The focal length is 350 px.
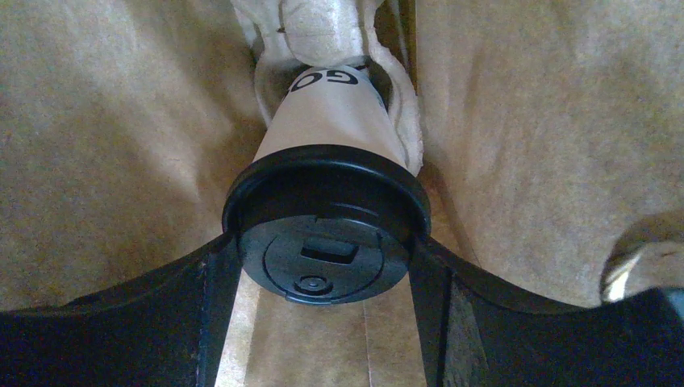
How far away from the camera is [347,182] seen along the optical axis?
12.5 centimetres

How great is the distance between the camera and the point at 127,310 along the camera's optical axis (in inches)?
2.68

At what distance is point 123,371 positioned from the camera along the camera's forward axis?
67 mm

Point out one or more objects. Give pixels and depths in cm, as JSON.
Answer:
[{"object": "black-lidded paper cup", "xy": [326, 226], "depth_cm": 12.1}]

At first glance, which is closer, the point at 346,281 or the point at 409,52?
the point at 346,281

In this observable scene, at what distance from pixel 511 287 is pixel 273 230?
78 mm

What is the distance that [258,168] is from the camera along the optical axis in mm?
129

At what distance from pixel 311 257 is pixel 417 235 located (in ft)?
0.137

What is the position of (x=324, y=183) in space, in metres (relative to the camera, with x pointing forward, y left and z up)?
(0.124, 0.006, 0.005)

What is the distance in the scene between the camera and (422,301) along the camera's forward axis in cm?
12.4

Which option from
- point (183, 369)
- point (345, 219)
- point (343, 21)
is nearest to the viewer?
point (183, 369)

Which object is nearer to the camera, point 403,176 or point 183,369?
point 183,369

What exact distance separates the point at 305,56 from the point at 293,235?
137 mm

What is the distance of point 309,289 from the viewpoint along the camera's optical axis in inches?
5.82

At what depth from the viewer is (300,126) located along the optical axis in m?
0.148

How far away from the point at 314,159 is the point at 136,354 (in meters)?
0.077

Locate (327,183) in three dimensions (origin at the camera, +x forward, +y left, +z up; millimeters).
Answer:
(124, 6, 5)

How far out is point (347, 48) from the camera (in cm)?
21.6
